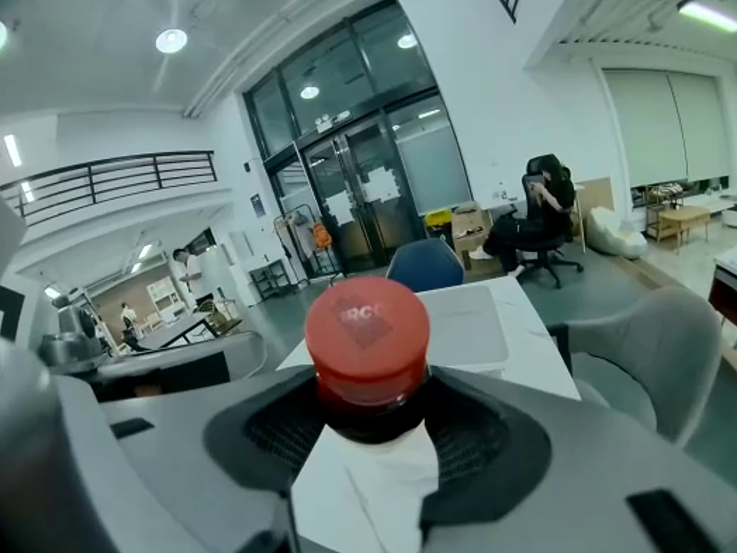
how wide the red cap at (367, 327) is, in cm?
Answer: 6 cm
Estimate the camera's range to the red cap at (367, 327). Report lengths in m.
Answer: 0.11 m
